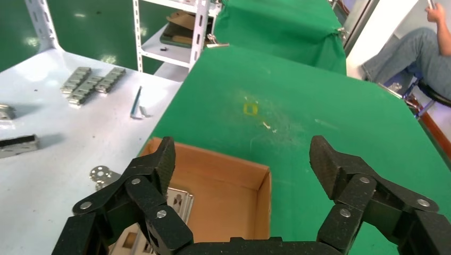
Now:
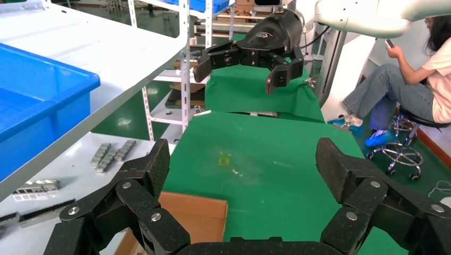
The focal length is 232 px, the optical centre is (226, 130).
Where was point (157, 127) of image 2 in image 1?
[148, 63]
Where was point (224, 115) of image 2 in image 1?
[246, 52]
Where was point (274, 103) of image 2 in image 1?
[295, 51]
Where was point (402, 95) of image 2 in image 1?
[431, 67]
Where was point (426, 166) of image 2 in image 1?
hidden
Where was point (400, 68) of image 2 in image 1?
[438, 35]
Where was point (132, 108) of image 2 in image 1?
[119, 39]
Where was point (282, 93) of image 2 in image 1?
[305, 42]
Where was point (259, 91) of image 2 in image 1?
[280, 34]
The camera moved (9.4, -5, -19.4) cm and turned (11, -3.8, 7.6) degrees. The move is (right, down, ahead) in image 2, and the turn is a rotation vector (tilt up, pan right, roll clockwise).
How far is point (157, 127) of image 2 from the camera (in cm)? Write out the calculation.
Match in image 1: (148, 63)
Lens distortion: small
Corrected for the turn = (148, 63) rotated by (-11, 3.8, -7.6) degrees = (162, 119)
Disparity in y = 119 - 127 = -8 px, too small to triangulate
Depth by eye ~ 217.0 cm
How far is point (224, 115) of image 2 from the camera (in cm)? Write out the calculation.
Match in image 1: (246, 52)
Lens distortion: small
Corrected for the turn = (246, 52) rotated by (-11, 3.8, -7.6) degrees = (253, 96)
Disparity in x = 253 - 224 = 29 px
Pixels from centre = 253 - 226 = 27 px
Depth = (focal length * move right - pixels from centre * move ahead) / disparity = (232 * 9.4 - 27 * (-19.4)) / 29 = (2180.8 - (-523.8)) / 29 = 2704.6 / 29 = 93.3 cm
